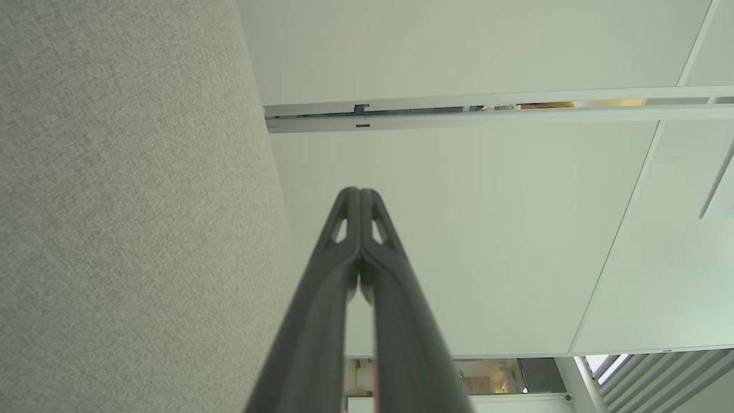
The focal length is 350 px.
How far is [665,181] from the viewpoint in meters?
0.817

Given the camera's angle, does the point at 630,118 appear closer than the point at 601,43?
No

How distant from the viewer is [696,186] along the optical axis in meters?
0.822

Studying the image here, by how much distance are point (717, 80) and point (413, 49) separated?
0.627m

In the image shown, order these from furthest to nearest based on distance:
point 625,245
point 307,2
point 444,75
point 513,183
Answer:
point 625,245
point 513,183
point 444,75
point 307,2

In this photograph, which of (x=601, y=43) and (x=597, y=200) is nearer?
(x=601, y=43)

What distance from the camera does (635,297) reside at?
41.02 inches

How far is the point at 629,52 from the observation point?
2.171 ft

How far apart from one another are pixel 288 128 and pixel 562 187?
0.665 m

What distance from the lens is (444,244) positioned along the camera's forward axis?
3.118 feet

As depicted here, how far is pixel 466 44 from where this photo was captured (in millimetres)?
664

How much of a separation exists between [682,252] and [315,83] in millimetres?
1056

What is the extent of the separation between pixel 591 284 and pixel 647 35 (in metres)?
0.669

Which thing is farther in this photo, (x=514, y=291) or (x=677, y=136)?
(x=514, y=291)

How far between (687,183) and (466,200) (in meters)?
0.511

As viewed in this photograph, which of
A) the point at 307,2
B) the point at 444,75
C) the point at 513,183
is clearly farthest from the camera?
the point at 513,183

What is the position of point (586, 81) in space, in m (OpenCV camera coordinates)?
(0.447, -0.254, 0.694)

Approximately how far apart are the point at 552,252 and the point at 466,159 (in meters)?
0.383

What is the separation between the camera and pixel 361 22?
2.102 feet

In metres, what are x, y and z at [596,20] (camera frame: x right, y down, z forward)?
(0.433, -0.350, 0.630)

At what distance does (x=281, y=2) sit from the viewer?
62.4 centimetres

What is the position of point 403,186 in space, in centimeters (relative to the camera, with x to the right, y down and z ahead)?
(8.9, -5.0, 84.8)

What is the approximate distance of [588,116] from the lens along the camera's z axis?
733 millimetres
